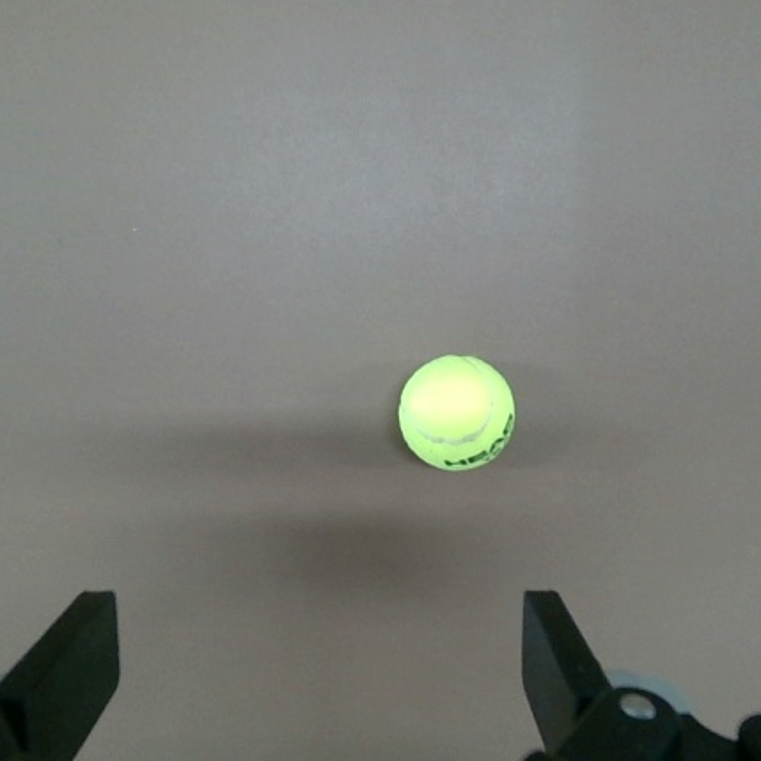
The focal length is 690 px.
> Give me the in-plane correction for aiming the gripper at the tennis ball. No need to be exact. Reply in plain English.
The offset is 6 centimetres right and 1 centimetre up.
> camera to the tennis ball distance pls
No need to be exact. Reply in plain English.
Looks like 38 centimetres.
